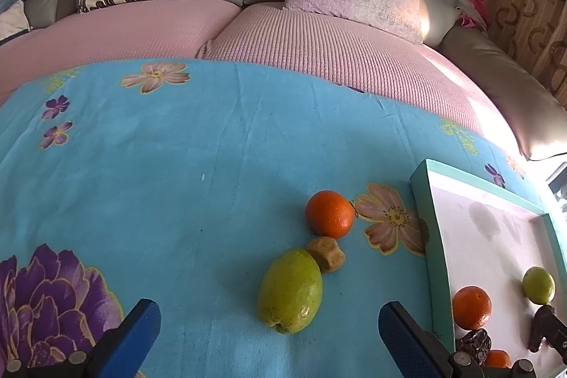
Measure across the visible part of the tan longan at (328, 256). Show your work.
Physical size ≈ 2.5 cm
Edges: (316, 238), (337, 269)
Apparent size = √((337 − 316)² + (269 − 238)²) = 37 px
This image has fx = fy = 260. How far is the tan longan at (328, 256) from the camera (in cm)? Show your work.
Depth = focal length × physical size / apparent size = 260 × 2.5 / 37 = 17.6 cm
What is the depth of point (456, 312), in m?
0.15
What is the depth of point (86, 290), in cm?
14.1
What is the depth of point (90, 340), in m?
0.13
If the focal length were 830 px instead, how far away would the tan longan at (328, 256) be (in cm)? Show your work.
Depth = focal length × physical size / apparent size = 830 × 2.5 / 37 = 56.1 cm
